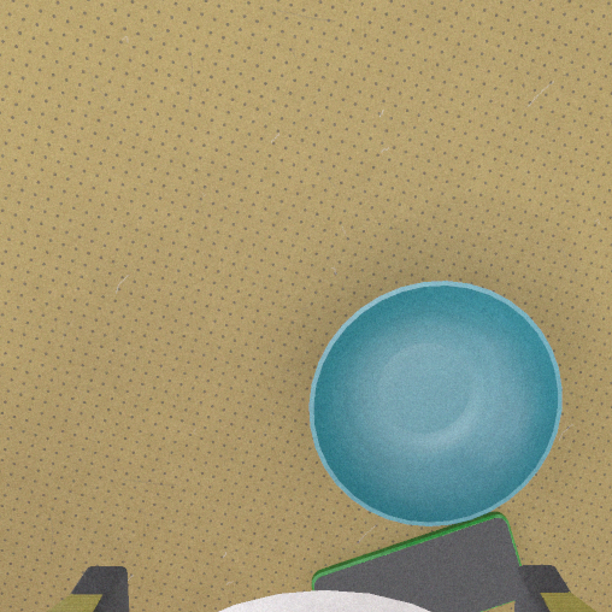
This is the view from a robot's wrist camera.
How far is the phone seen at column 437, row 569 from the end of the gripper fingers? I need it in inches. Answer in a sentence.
From the end effector fingertips to the phone seen at column 437, row 569 it is 14.9 in.
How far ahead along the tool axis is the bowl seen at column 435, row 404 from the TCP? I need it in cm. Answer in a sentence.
In the gripper's forward direction, the gap from the tips to the bowl seen at column 435, row 404 measures 32.0 cm.
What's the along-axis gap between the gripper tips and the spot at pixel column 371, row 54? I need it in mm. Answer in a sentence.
For the fingertips to be even with the spot at pixel column 371, row 54, the arm must advance 320 mm.
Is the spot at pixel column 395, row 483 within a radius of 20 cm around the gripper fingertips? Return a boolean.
False
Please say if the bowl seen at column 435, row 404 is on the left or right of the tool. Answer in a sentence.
To center on the bowl seen at column 435, row 404, the arm must translate right.
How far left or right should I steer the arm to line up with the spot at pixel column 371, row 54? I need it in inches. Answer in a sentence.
The left/right displacement of the spot at pixel column 371, row 54 relative to the tool tip is 1.2 in to the right.
